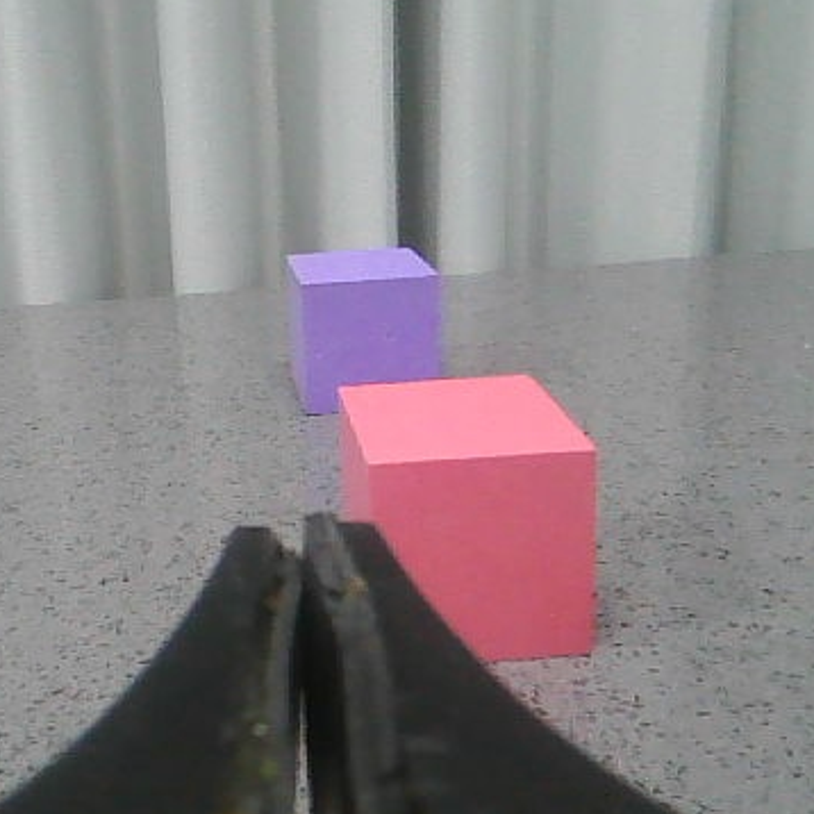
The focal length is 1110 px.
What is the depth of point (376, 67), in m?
0.691
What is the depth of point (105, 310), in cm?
68.5
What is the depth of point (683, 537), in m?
0.368
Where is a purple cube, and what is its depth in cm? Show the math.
Pixel: (364, 324)
Edges: (293, 335), (440, 326)
Size in pixels = sqrt((440 - 293)^2 + (335 - 326)^2) = 147 px
Physical size ≈ 6.5 cm
Distance = focal length * physical size / size in pixels = 1110 * 6.5 / 147 = 49.1 cm
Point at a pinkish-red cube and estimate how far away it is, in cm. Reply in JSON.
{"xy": [469, 510], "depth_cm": 28.9}
